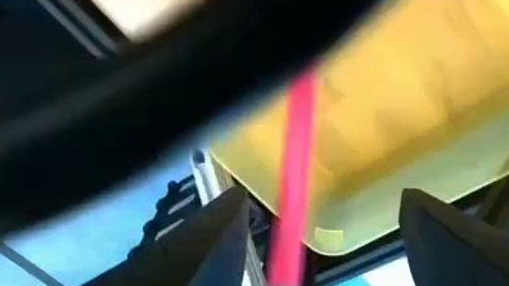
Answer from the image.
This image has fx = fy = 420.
Does the yellow bin @ [459, 95] lie left or right of the jaws?
A. right
B. left
A
Is the gripper going to be short of the yellow bin @ [459, 95] even after moving 40 cm in the direction it points?
A. Yes
B. No
B
